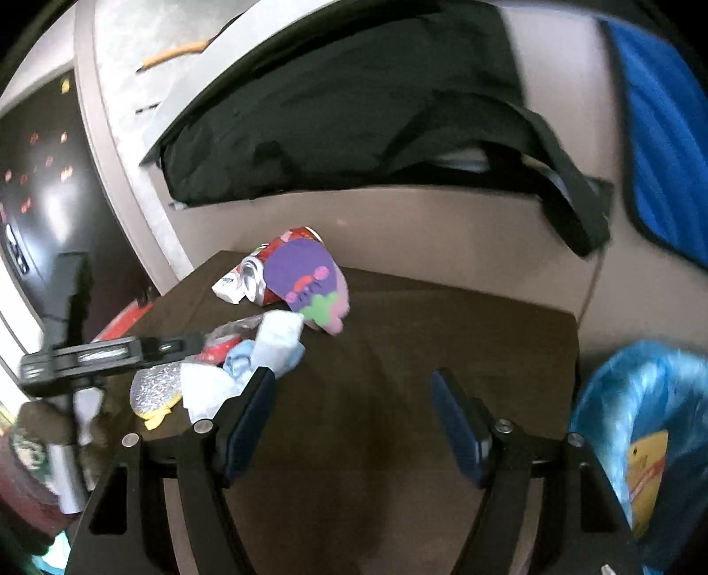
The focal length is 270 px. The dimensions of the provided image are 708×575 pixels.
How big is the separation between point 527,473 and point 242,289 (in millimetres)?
332

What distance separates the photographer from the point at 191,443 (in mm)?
60

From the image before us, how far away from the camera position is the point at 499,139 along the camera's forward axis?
0.133m

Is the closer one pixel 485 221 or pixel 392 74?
pixel 392 74

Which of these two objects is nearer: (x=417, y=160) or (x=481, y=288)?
(x=417, y=160)

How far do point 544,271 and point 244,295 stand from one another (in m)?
0.343

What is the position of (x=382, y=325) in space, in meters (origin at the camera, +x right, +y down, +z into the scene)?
(0.028, 0.023, 0.246)

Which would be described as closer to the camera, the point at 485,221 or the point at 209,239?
the point at 485,221

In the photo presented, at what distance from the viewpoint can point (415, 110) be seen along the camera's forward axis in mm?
167

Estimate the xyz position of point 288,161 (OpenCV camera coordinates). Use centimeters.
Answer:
(-6.8, -15.0, 26.2)

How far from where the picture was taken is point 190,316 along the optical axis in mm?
340

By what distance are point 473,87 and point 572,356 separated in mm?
217

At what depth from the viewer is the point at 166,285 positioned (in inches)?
27.68

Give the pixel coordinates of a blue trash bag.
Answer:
(637, 425)

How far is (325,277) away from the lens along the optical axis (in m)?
0.247

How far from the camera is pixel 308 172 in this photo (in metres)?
0.263

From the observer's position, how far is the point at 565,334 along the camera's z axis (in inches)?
7.17

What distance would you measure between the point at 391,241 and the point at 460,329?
11.8 cm
